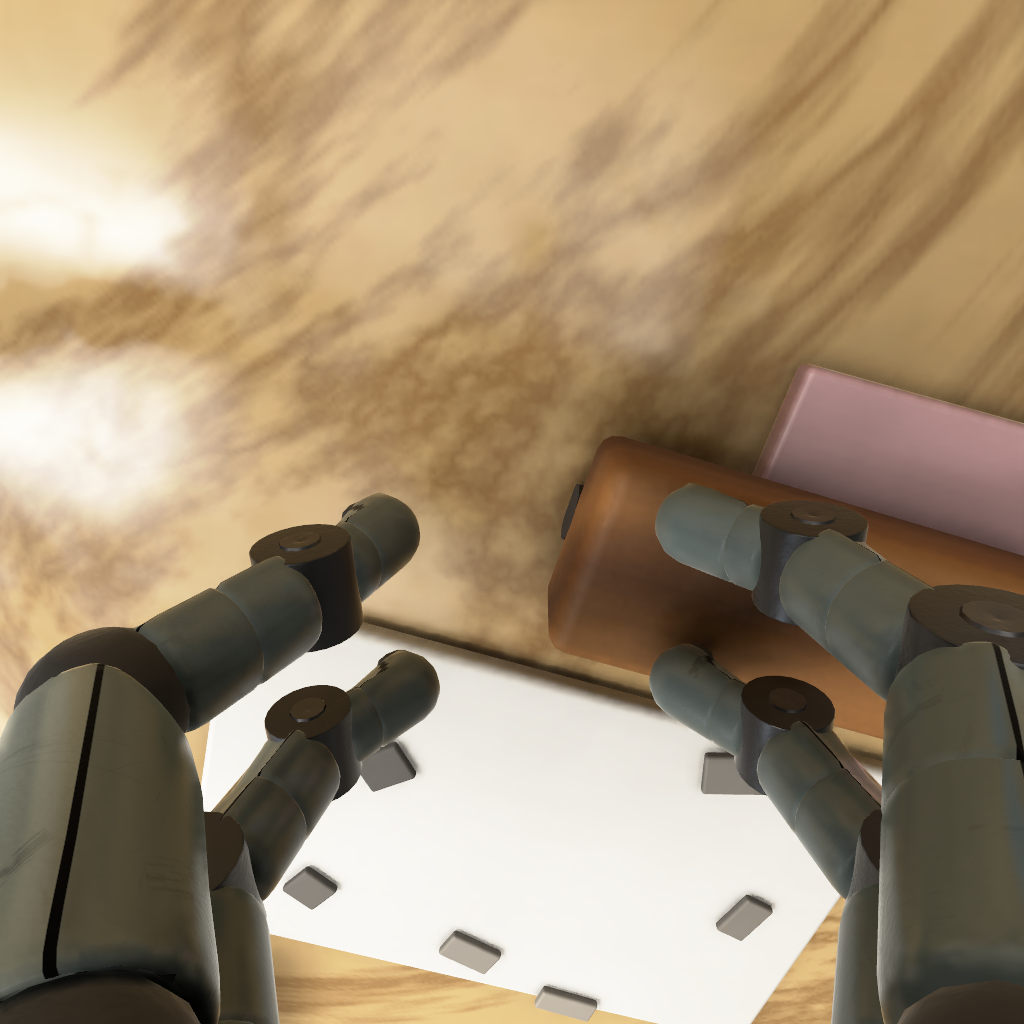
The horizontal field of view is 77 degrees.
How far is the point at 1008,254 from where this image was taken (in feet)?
0.489

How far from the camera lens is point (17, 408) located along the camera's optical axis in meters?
0.172

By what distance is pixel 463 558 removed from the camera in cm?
18.4

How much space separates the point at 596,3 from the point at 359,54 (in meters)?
0.052

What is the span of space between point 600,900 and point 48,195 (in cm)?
26.4

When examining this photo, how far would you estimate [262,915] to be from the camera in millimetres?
90

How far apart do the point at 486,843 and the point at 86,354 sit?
0.623 feet

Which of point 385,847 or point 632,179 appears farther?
point 385,847

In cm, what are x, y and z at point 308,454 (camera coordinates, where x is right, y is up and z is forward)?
(-5.6, 1.6, 17.4)

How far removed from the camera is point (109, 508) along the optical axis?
0.182 m

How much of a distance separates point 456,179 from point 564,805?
184 mm

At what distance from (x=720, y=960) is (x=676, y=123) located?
0.268 metres

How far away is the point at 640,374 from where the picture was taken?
0.533ft

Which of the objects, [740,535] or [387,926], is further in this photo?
[387,926]

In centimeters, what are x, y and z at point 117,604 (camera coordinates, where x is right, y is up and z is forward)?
(-12.0, -2.8, 19.4)

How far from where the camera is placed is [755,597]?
109 millimetres

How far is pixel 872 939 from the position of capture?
3.07 inches

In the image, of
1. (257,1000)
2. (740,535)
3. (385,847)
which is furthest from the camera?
(385,847)

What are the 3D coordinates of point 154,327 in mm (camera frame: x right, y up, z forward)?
(-91, 47, 163)

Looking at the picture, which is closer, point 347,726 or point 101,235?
point 347,726

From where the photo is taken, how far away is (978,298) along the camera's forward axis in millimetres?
153

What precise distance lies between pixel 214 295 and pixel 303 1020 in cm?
28.8

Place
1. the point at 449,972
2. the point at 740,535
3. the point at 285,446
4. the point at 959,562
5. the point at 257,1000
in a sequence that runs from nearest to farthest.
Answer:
the point at 257,1000
the point at 740,535
the point at 959,562
the point at 285,446
the point at 449,972
